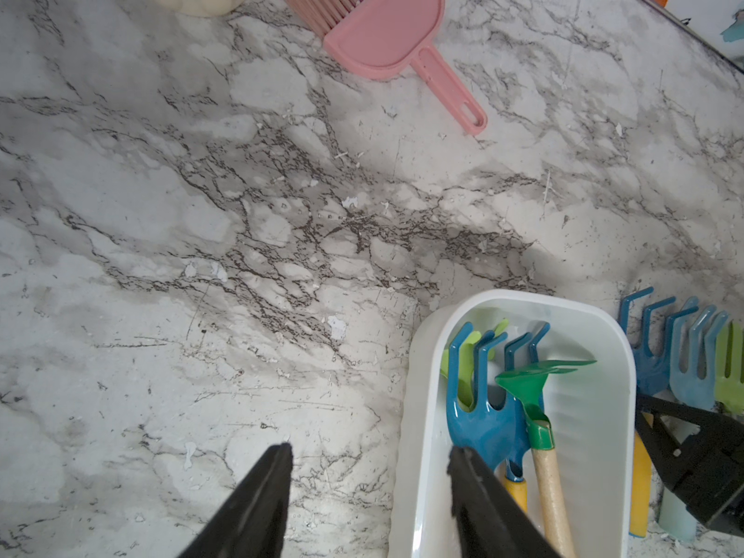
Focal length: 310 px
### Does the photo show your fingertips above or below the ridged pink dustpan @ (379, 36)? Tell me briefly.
The fingertips appear below the ridged pink dustpan @ (379, 36) in the photo.

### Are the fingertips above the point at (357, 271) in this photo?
No.

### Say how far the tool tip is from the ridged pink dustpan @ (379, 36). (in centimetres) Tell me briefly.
The gap from the gripper tips to the ridged pink dustpan @ (379, 36) is around 28 centimetres.

